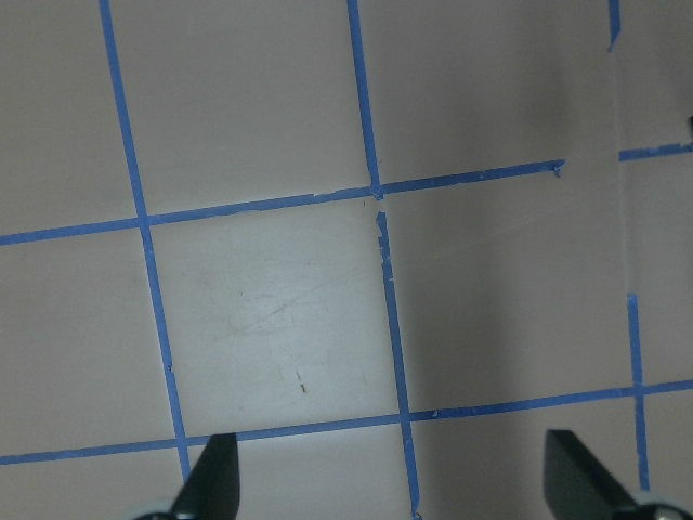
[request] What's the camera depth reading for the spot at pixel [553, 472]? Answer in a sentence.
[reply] Its depth is about 5.5 in.
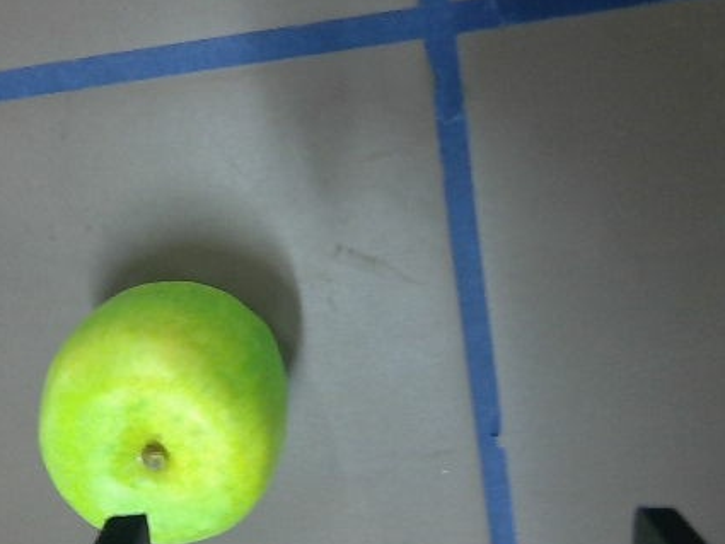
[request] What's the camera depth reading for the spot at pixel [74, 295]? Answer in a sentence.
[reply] Its depth is about 11.3 in.
